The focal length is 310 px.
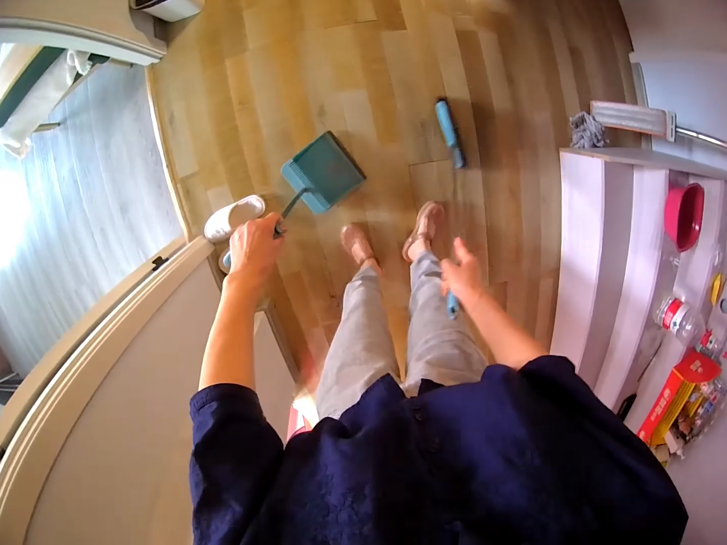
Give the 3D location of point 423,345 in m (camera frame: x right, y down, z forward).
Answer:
(0.125, 0.153, 0.634)

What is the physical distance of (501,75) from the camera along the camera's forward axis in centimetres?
98.9

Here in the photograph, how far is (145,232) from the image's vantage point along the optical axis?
1.12 meters

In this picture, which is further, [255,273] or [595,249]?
[595,249]

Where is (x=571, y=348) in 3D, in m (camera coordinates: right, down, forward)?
(1.095, 0.391, 1.330)

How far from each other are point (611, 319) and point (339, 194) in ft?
4.63

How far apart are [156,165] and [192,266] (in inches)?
20.44

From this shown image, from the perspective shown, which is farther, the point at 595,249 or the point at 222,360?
the point at 595,249

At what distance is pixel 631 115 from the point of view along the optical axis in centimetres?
84.6

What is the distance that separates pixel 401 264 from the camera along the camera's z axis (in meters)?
1.30

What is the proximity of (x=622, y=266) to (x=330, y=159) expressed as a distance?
4.386ft

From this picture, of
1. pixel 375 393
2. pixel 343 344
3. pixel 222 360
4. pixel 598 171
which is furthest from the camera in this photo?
pixel 598 171

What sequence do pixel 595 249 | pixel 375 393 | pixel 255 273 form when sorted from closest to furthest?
pixel 255 273
pixel 375 393
pixel 595 249

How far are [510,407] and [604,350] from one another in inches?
60.32

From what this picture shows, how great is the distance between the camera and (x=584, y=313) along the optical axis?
119.2 cm

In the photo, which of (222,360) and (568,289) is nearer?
(222,360)

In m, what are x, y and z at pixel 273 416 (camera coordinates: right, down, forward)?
(-0.347, 0.544, 1.057)

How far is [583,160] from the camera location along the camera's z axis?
3.085 ft

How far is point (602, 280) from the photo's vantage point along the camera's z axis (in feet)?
3.50

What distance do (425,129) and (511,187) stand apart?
0.45 meters

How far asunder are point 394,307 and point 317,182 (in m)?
0.67

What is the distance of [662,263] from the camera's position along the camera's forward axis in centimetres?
82.9

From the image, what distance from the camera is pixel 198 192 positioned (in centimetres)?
107.6
